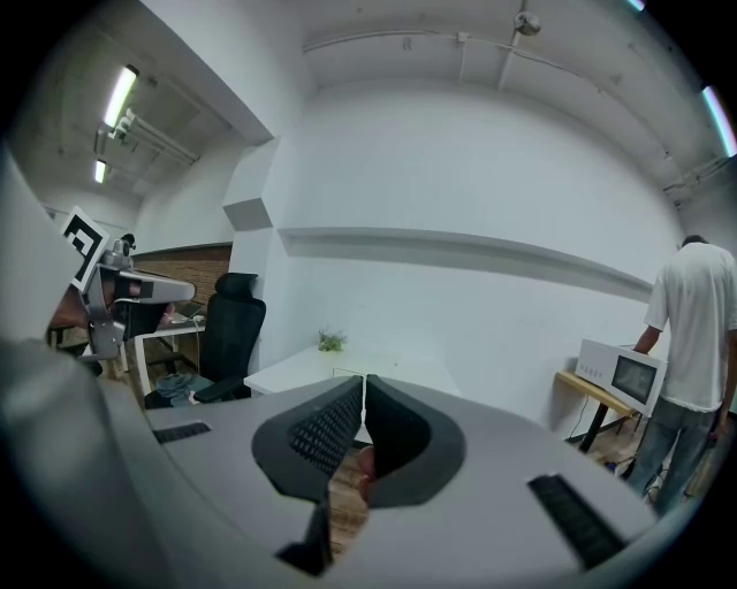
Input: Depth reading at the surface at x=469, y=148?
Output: 818 mm
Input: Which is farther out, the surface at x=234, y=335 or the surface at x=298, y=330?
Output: the surface at x=298, y=330
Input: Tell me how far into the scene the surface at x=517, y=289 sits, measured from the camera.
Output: 889 mm
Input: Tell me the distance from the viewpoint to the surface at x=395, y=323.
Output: 1021 mm
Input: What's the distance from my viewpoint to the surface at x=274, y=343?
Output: 1109 mm
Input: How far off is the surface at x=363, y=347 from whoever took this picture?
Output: 1048 mm
